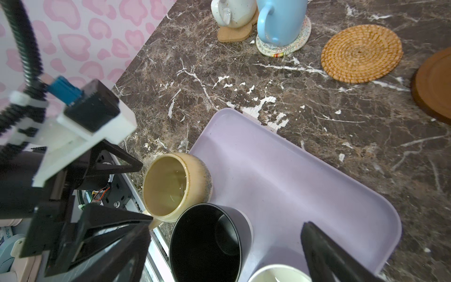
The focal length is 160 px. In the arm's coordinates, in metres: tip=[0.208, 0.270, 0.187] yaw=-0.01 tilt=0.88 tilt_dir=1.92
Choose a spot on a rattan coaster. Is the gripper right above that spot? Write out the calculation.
Rattan coaster: pixel (362, 53)
Going straight down, the gripper lands at: (266, 212)
Gap right in the picture ≈ 0.177 m
Gap up in the picture ≈ 0.229 m
Picture right, in the arm's axes = (cos(yaw), sin(yaw)) = (cos(-0.01), sin(-0.01)) = (1.000, -0.010)
Picture up, in the arm's axes = (-sin(yaw), cos(yaw)) = (0.010, 1.000)
Move = gap right · picture right + gap up · picture up = 0.177 · (1.000, -0.010) + 0.229 · (0.010, 1.000) = (0.179, 0.227) m
New position = tip + move = (0.208, 0.270) + (0.179, 0.227) = (0.387, 0.497) m
Distance to move = √(0.179² + 0.227²) = 0.289 m
Lined up (within 0.02 m)? 0.289 ≥ 0.02, so no
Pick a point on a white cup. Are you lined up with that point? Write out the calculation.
White cup: pixel (234, 13)
Going straight down, the gripper lands at: (266, 212)
Gap right in the picture ≈ -0.026 m
Gap up in the picture ≈ 0.371 m
Picture right, in the arm's axes = (cos(yaw), sin(yaw)) = (cos(-0.01), sin(-0.01)) = (1.000, -0.010)
Picture up, in the arm's axes = (-sin(yaw), cos(yaw)) = (0.010, 1.000)
Move = gap right · picture right + gap up · picture up = -0.026 · (1.000, -0.010) + 0.371 · (0.010, 1.000) = (-0.022, 0.371) m
New position = tip + move = (0.208, 0.270) + (-0.022, 0.371) = (0.186, 0.641) m
Distance to move = √((-0.022)² + 0.371²) = 0.372 m
Lined up (within 0.02 m)? 0.372 ≥ 0.02, so no
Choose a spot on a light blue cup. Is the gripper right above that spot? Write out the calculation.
Light blue cup: pixel (282, 14)
Going straight down, the gripper lands at: (266, 212)
Gap right in the picture ≈ 0.062 m
Gap up in the picture ≈ 0.276 m
Picture right, in the arm's axes = (cos(yaw), sin(yaw)) = (cos(-0.01), sin(-0.01)) = (1.000, -0.010)
Picture up, in the arm's axes = (-sin(yaw), cos(yaw)) = (0.010, 1.000)
Move = gap right · picture right + gap up · picture up = 0.062 · (1.000, -0.010) + 0.276 · (0.010, 1.000) = (0.065, 0.275) m
New position = tip + move = (0.208, 0.270) + (0.065, 0.275) = (0.273, 0.545) m
Distance to move = √(0.065² + 0.275²) = 0.283 m
Lined up (within 0.02 m)? 0.283 ≥ 0.02, so no
